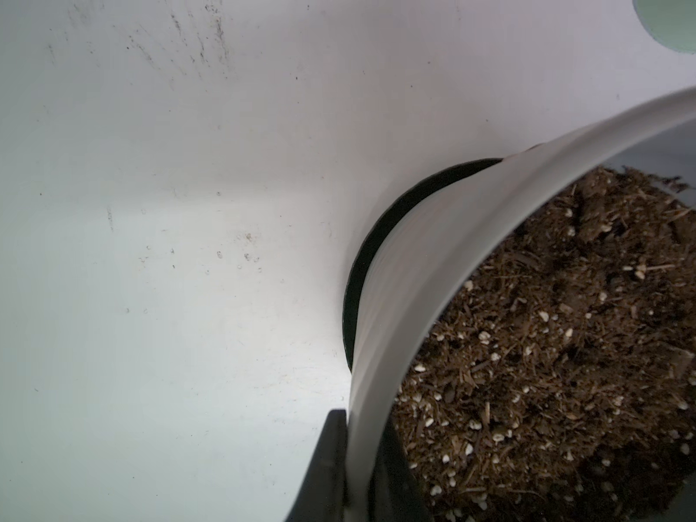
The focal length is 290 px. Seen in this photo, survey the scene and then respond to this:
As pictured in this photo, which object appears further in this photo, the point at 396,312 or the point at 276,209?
the point at 276,209

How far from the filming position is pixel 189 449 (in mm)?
262

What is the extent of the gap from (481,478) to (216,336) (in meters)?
0.206

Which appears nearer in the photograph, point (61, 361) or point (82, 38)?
point (82, 38)

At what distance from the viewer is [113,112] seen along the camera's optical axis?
0.225 meters

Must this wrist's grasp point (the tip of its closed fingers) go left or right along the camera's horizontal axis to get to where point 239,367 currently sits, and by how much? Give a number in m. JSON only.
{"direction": "left", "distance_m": 0.094}

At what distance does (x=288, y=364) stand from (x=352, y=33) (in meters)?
0.244

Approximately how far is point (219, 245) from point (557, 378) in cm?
23.4

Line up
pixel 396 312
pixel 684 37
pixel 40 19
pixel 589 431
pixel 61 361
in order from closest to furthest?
pixel 396 312
pixel 589 431
pixel 684 37
pixel 40 19
pixel 61 361

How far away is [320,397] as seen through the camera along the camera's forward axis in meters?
0.251

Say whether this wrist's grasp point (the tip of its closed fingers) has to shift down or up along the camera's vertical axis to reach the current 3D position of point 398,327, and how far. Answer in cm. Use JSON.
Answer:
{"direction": "up", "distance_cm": 3.6}

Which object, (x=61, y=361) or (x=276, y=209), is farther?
(x=61, y=361)

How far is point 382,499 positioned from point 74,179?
296mm

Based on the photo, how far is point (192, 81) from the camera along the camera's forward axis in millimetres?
220

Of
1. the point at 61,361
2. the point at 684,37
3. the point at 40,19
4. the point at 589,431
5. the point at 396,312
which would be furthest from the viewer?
the point at 61,361

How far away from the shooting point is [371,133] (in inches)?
8.67

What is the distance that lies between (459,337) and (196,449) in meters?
0.251

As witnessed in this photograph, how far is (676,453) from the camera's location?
13.2 cm

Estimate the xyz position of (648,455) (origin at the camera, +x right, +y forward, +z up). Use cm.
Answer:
(14.3, 13.3, -8.6)

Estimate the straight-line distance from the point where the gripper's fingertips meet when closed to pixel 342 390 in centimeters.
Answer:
16.3

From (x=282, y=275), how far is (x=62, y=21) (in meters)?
0.233

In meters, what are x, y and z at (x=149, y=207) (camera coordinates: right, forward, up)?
(-0.153, 0.234, 0.039)

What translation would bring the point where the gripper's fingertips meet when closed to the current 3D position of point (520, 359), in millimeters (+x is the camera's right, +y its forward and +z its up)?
(80, 44, 4)

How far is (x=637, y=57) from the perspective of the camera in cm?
20.5

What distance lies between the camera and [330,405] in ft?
0.826

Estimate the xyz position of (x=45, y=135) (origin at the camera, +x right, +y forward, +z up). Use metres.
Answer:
(-0.228, 0.230, 0.089)

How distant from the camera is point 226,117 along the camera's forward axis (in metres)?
0.223
